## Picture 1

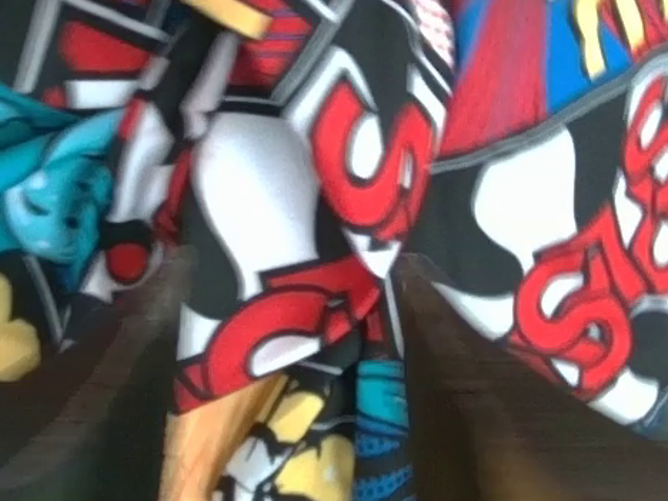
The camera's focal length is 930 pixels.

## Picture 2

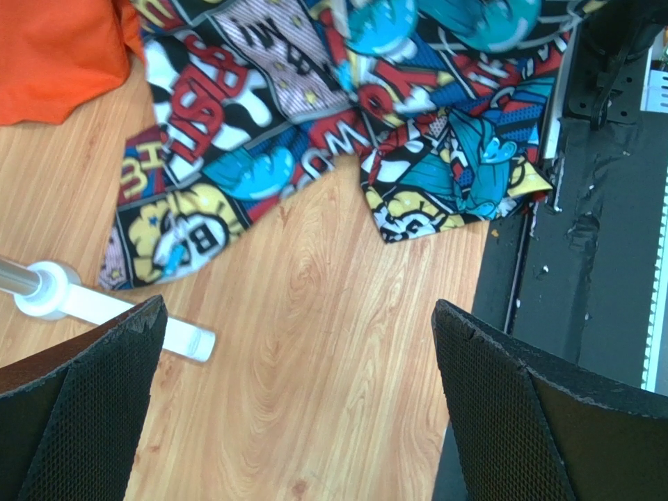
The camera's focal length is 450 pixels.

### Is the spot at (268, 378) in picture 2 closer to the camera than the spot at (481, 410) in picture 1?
no

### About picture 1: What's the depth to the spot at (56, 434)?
81 mm

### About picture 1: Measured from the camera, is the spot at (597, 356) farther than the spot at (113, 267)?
yes

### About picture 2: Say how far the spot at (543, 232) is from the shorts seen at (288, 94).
291 mm

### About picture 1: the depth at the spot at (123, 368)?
102 mm

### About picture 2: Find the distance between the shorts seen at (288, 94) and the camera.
463 mm

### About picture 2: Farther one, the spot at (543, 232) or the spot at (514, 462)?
the spot at (543, 232)

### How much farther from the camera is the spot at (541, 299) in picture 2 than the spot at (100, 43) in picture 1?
205 mm

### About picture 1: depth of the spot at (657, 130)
311 mm

